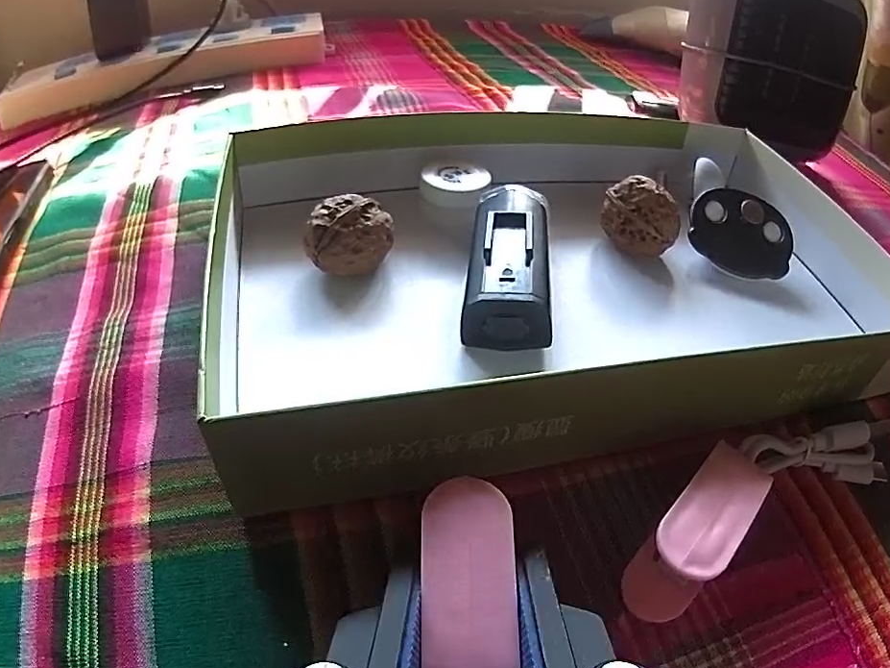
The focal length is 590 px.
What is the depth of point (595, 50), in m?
0.444
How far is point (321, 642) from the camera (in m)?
0.118
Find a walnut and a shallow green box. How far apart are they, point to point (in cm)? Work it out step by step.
Walnut: pixel (348, 237), depth ~ 17.7 cm
Shallow green box: pixel (651, 337), depth ~ 18.8 cm
Difference in the image plane ~ 10.3 cm
Depth difference = 18.8 - 17.7 = 1.1 cm
Straight-line distance = sqrt(difference in the image plane**2 + depth difference**2) = sqrt(10.3**2 + 1.1**2) = 10.4 cm
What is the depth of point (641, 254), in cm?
21.4
